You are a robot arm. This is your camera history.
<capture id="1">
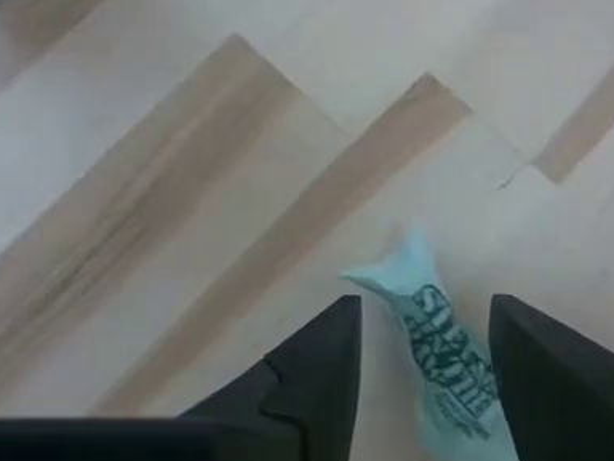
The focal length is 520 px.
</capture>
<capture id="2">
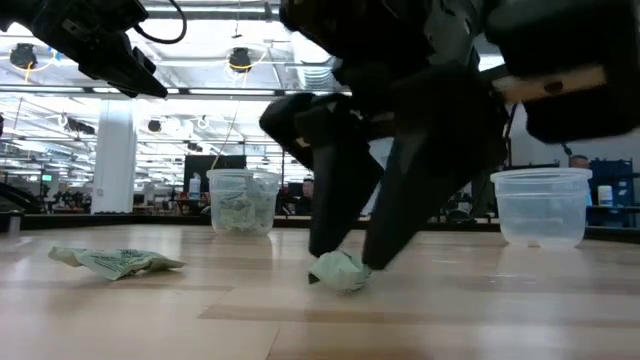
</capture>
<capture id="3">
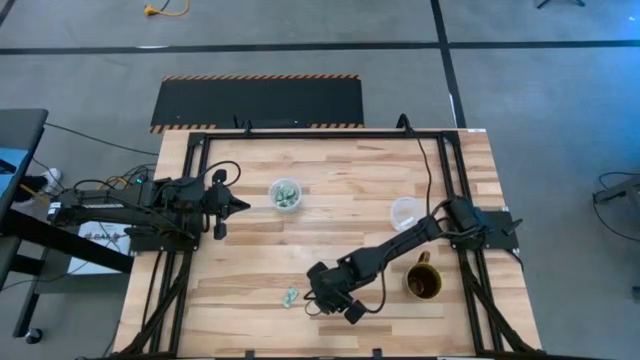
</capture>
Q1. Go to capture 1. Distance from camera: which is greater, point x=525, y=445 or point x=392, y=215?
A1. The farther one is point x=392, y=215.

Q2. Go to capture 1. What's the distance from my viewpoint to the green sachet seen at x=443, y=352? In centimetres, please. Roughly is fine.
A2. Depth: 11 cm.

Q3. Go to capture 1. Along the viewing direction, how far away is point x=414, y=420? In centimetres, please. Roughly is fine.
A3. I'd say 12 cm.

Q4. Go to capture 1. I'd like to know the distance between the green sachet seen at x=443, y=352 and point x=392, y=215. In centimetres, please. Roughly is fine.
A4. approx 3 cm

